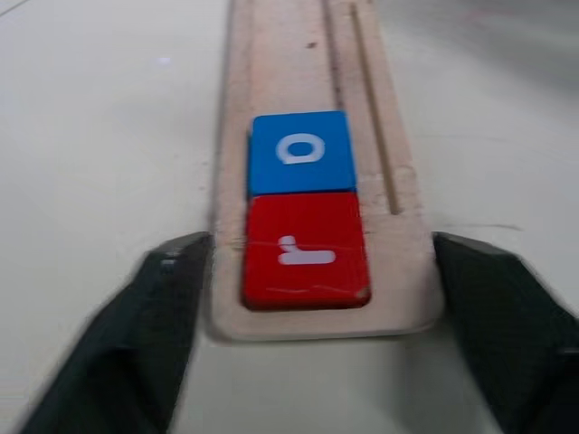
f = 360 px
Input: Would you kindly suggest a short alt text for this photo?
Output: Blue and red marked blocks on a wooden board
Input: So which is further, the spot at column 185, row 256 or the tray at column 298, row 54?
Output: the tray at column 298, row 54
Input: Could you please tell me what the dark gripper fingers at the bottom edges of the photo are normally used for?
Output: They are normally used for grasping and holding objects.
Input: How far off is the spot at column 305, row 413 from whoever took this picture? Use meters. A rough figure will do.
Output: 0.08 m
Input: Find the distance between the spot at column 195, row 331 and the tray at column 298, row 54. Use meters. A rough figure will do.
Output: 0.11 m
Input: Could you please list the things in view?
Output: In view are a blue block, a red block, a pale wooden board with grooves, a light-coloured surface and two dark gripper fingers.
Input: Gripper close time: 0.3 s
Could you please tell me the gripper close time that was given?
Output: 0.3 s
